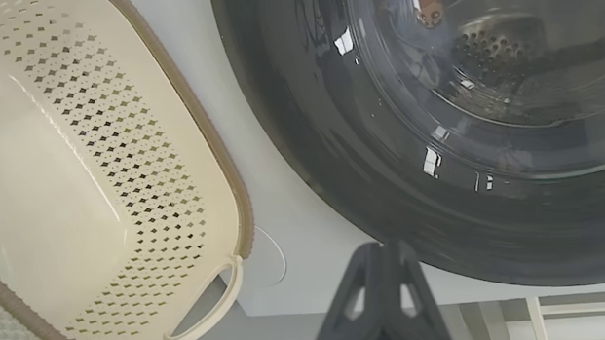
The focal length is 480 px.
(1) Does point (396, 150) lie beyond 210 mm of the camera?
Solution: yep
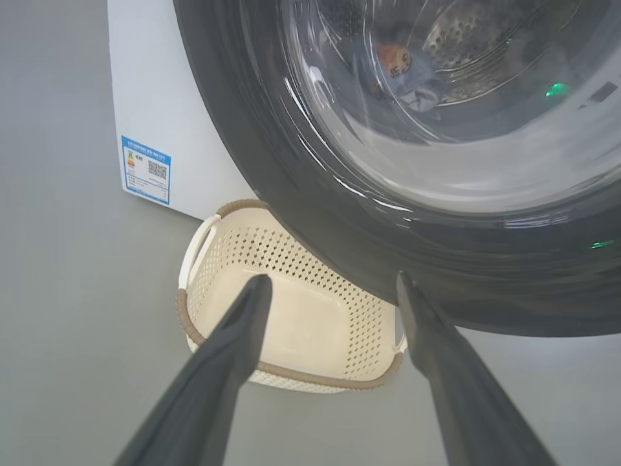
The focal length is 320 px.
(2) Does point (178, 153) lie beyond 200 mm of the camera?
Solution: yep
